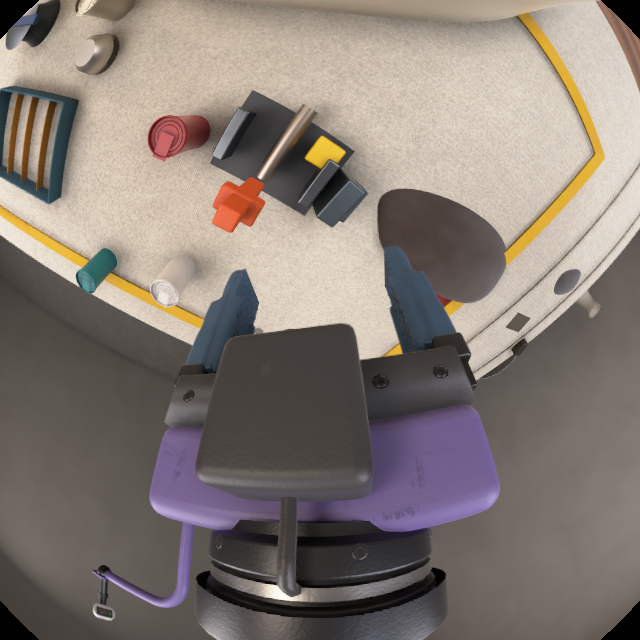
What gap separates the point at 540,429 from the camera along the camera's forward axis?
1179mm

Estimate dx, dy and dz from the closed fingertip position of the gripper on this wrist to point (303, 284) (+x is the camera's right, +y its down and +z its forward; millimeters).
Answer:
(-19, -17, 160)

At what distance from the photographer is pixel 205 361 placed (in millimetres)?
99

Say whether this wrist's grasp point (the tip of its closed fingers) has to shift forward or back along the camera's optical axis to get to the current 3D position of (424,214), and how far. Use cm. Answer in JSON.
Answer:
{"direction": "forward", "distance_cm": 8.7}

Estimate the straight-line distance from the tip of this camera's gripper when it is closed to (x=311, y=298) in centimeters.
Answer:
17.6

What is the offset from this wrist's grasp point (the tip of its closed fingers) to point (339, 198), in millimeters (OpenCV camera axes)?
(18, -75, 44)

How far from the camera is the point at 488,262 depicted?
0.28 m

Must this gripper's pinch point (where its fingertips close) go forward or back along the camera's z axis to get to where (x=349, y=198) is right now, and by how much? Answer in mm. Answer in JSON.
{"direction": "forward", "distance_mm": 45}

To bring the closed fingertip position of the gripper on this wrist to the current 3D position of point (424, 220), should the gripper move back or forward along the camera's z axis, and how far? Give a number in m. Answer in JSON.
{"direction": "forward", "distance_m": 0.090}

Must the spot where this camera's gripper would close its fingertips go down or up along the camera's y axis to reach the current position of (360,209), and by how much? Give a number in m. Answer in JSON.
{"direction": "up", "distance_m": 0.089}

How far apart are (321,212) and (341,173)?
4.4cm

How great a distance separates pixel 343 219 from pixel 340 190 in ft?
0.21

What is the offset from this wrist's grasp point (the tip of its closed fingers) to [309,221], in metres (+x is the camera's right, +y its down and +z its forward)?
(-0.009, -0.078, 0.104)

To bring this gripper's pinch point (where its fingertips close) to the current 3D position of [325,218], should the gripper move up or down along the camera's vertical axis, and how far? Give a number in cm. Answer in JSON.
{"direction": "up", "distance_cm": 6.2}

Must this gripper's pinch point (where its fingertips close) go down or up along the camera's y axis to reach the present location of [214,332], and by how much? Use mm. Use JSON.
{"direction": "down", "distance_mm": 33}

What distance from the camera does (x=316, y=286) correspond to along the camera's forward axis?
319mm

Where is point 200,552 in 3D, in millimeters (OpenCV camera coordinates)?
(-799, 1554, 1075)

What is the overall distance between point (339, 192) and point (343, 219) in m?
0.06

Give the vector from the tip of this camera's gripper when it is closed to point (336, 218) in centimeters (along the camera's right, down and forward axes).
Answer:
(1.6, -6.2, 5.8)

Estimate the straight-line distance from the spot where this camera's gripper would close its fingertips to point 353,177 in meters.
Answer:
0.14
